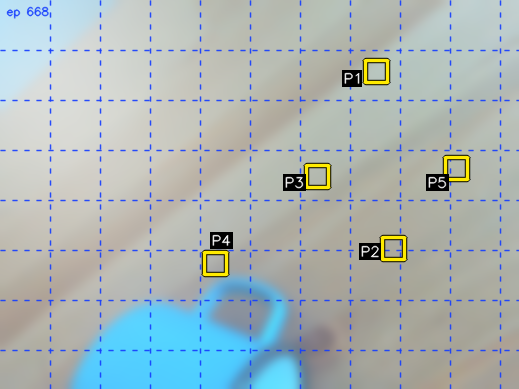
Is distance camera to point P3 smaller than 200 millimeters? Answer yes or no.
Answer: No
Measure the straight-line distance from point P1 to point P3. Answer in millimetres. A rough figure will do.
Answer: 69 millimeters
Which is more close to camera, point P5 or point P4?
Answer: Point P5
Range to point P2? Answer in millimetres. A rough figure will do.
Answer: 256 millimeters
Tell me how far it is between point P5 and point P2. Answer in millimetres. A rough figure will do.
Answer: 52 millimeters
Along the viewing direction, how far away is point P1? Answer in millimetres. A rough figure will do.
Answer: 281 millimeters
